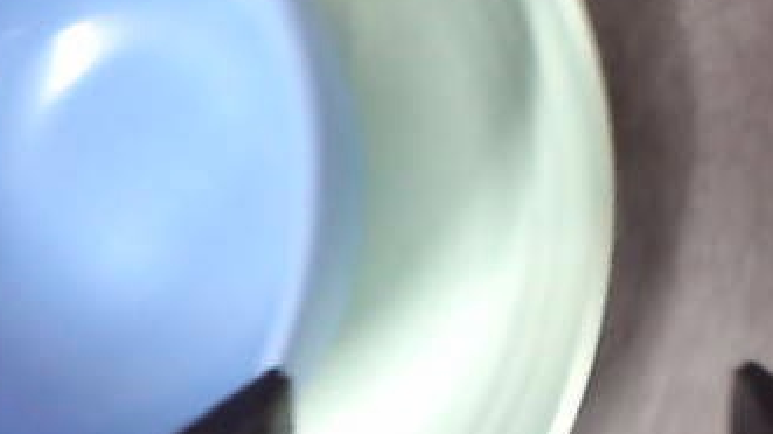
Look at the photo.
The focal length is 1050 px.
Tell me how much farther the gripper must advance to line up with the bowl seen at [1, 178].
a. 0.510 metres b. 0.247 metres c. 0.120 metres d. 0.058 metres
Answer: c
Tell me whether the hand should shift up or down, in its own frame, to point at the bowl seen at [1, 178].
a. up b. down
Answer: b
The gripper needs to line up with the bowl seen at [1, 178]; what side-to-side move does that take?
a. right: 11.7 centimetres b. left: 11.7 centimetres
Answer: b
